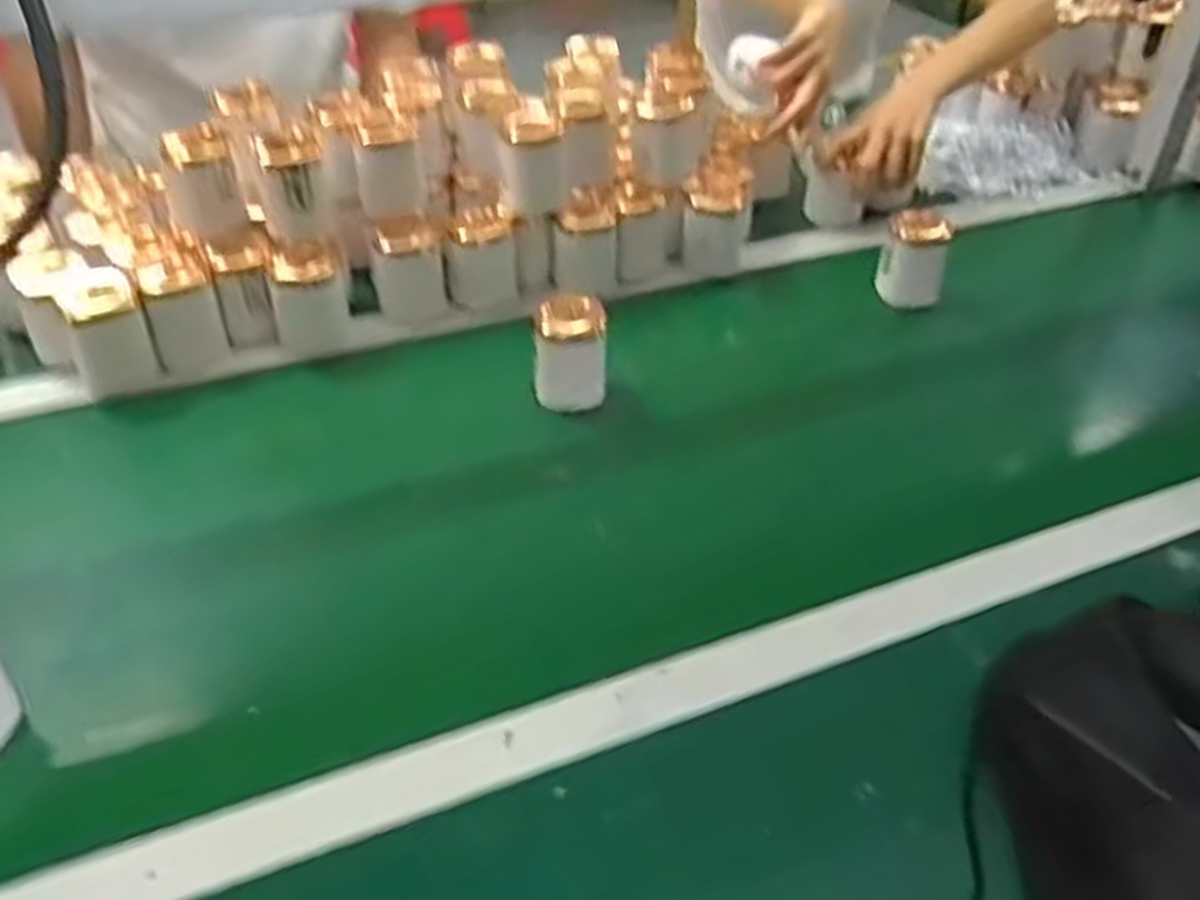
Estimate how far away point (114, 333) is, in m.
0.80
